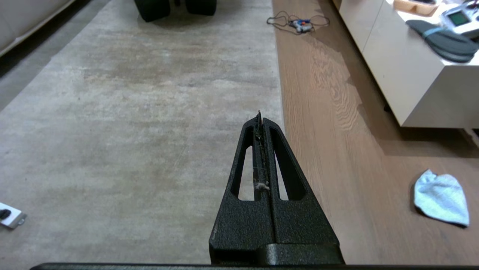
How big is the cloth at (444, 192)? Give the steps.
Actual span ≈ 18.2 cm
Endpoints: (437, 220), (449, 174)
Apparent span = √((449 - 437)² + (220 - 174)²) = 48 px
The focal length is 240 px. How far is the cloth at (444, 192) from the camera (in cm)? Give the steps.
Distance = focal length · actual span / apparent span = 240 · 18.2 / 48 = 91.0 cm
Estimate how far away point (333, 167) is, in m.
1.003
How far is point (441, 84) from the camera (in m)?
0.838
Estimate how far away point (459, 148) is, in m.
1.071
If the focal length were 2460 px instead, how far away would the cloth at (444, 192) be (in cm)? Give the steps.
Distance = focal length · actual span / apparent span = 2460 · 18.2 / 48 = 932.8 cm
